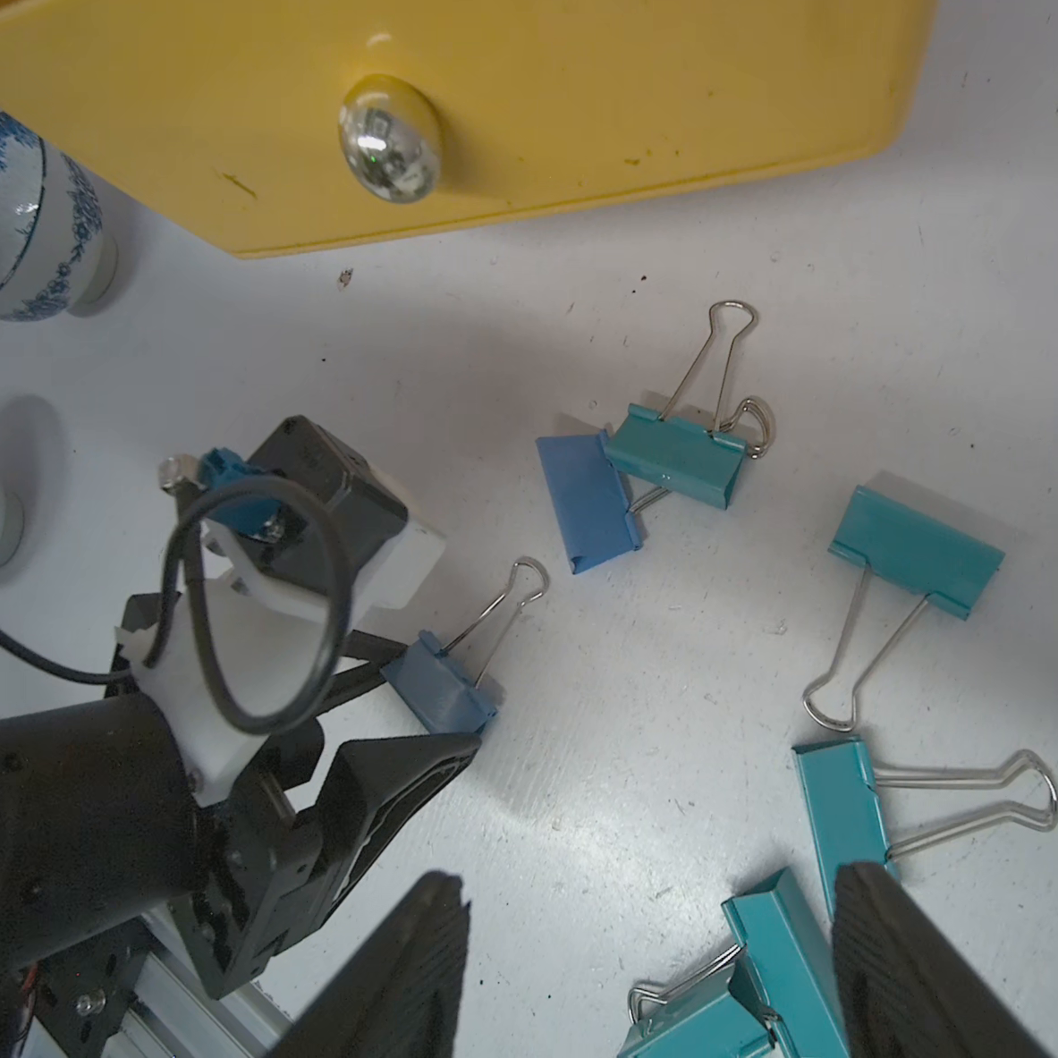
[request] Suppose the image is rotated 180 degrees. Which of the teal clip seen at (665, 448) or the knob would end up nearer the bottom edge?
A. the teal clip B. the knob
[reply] B.
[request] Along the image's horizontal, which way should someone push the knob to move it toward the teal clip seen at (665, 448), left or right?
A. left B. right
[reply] B.
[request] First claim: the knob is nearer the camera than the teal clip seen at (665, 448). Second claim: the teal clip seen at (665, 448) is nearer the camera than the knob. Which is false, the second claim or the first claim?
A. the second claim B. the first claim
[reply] A.
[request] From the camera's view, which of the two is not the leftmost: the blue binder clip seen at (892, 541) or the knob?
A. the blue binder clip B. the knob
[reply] A.
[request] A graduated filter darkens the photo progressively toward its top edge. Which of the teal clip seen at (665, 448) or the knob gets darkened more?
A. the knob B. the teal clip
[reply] A.
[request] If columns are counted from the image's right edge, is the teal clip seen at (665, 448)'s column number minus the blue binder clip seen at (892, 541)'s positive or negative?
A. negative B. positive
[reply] B.
